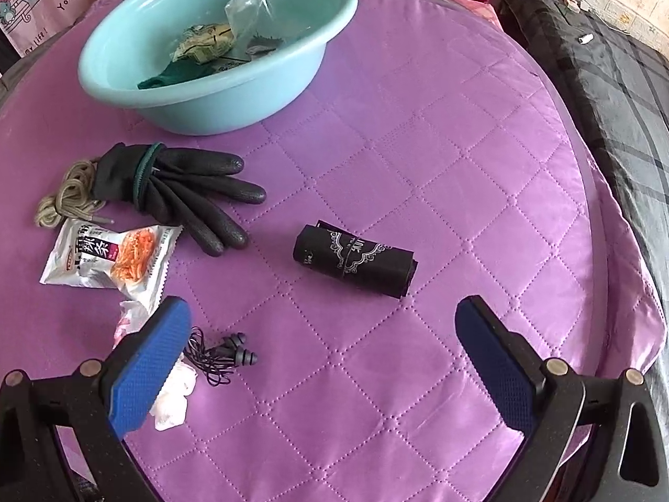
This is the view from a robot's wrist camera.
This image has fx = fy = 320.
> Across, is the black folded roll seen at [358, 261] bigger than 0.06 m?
no
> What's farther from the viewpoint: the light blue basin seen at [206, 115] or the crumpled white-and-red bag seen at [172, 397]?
Farther: the light blue basin
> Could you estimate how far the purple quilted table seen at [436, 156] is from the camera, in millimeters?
It's about 261 mm away.
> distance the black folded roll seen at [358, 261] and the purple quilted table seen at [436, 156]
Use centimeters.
Roughly 12.3 cm.
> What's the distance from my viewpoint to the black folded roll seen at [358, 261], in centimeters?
19.8 cm.
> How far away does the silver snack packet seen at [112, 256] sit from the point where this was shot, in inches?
It's 8.3 in away.
